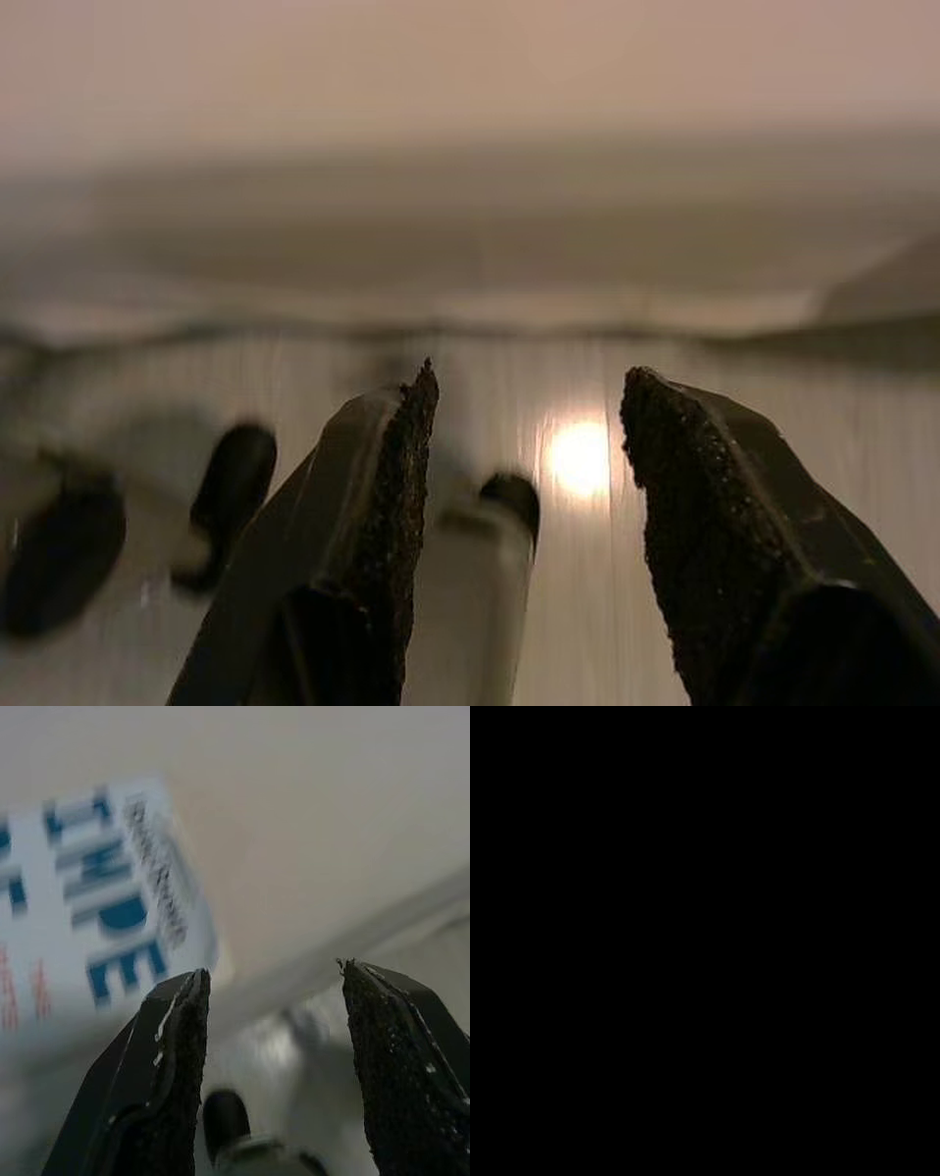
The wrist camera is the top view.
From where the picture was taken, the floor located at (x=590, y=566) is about 23.2 in away.
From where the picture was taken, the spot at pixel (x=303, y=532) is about 2.6 in away.
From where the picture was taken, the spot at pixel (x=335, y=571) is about 2.4 in away.
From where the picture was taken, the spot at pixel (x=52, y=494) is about 14.2 in away.
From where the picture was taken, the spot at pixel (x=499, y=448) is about 24.3 in away.
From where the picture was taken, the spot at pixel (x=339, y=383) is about 25.4 in away.
